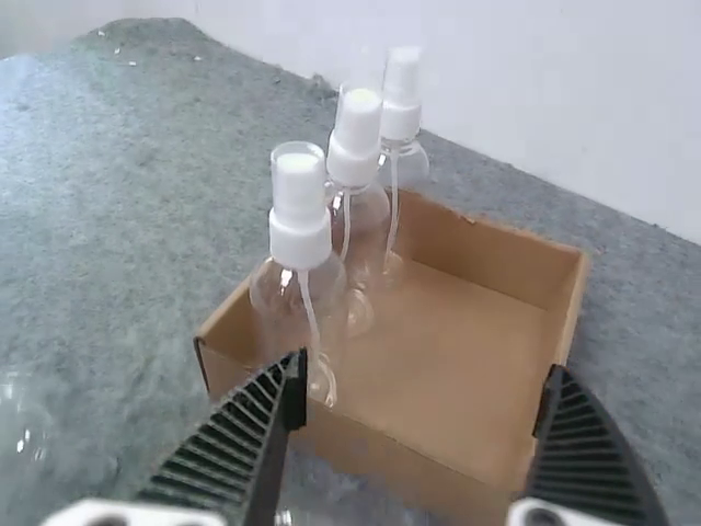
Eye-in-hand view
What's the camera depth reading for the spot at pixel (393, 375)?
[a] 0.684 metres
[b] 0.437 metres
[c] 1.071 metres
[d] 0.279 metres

d

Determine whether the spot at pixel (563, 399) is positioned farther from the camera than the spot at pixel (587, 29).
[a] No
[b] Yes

a

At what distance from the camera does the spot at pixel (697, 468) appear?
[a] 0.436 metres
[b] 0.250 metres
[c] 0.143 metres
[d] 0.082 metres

b

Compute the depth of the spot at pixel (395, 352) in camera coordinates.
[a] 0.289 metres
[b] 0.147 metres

a

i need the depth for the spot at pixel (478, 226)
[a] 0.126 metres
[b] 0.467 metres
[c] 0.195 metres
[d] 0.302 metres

d

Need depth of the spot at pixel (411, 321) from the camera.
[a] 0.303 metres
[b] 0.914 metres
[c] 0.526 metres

a

